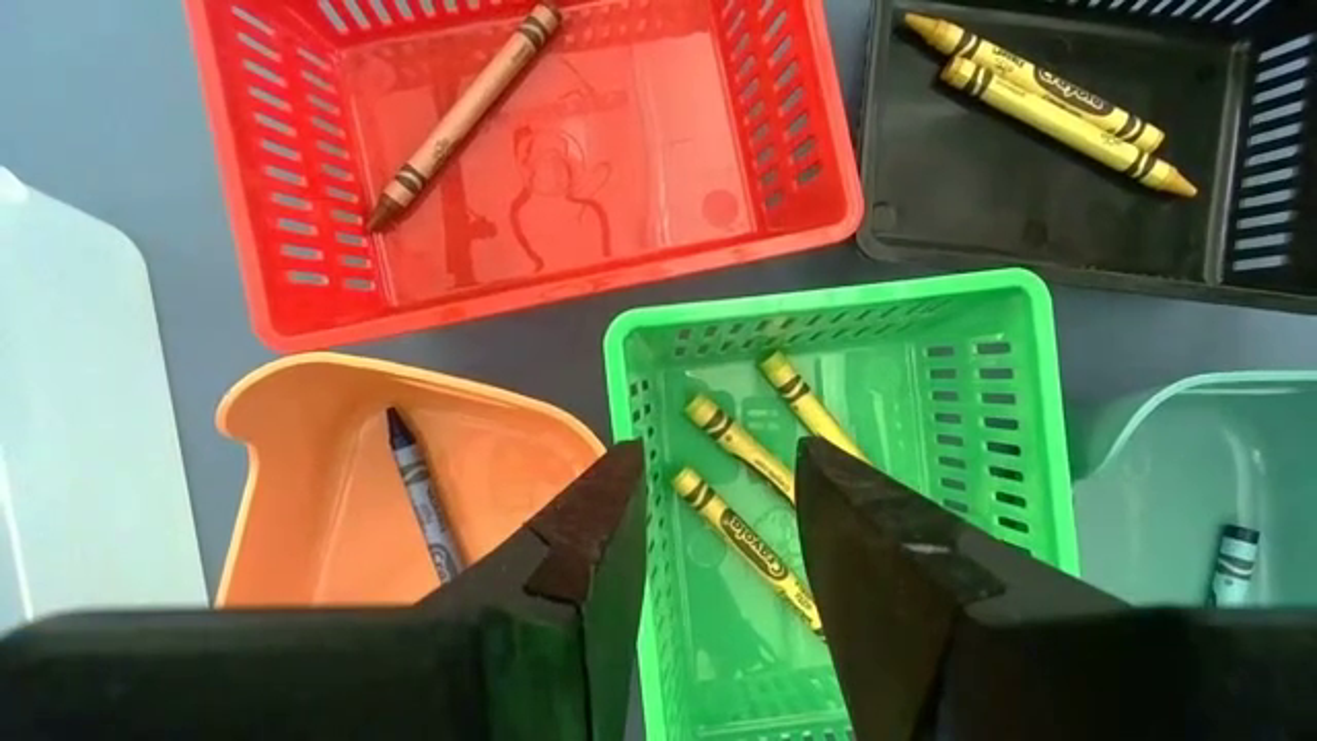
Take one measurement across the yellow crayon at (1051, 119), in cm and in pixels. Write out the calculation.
Real size ≈ 9.2 cm
Opposite edges: (947, 66), (1194, 193)
Size in the image = √((1194 − 947)² + (193 − 66)²) = 278 px
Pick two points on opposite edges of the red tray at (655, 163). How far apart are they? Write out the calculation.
Real size ≈ 15.0 cm
Opposite edges: (223, 181), (830, 58)
Size in the image = √((830 − 223)² + (181 − 58)²) = 619 px
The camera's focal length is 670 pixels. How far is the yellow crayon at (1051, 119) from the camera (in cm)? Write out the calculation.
Distance from the camera = focal length × real size ÷ size in the image = 670 × 9.2 ÷ 278 = 22.2 cm
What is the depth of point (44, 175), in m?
0.214
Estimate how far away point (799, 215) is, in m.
0.188
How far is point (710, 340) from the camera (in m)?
0.188
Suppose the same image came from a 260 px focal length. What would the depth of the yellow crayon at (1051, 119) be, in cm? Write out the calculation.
Distance from the camera = focal length × real size ÷ size in the image = 260 × 9.2 ÷ 278 = 8.6 cm
